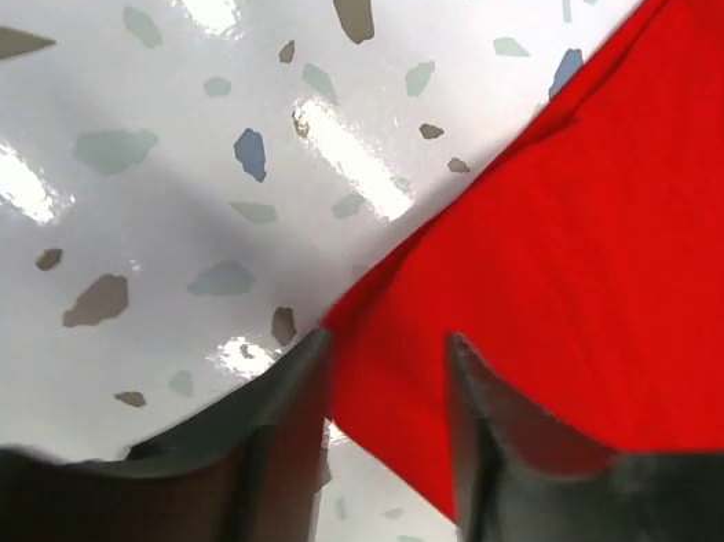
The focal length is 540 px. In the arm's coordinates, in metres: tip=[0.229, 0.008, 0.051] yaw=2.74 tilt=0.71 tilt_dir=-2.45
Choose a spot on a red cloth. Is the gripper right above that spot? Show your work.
Red cloth: pixel (644, 266)
Where the gripper would land: (348, 300)
Gap right in the picture: about 0.137 m
Gap up in the picture: about -0.002 m
Picture right, in the arm's axes = (cos(yaw), sin(yaw)) = (cos(2.74), sin(2.74)) = (-0.920, 0.391)
Picture up, in the arm's axes = (-sin(yaw), cos(yaw)) = (-0.391, -0.920)
Move = gap right * picture right + gap up * picture up = 0.137 * (-0.920, 0.391) + (-0.002) * (-0.391, -0.920) = (-0.125, 0.055) m
Target = tip + move = (0.229, 0.008) + (-0.125, 0.055) = (0.104, 0.063) m
Distance to move = sqrt((-0.125)^2 + 0.055^2) = 0.137 m
Lined up (within 0.02 m)? 0.137 >= 0.02, so no
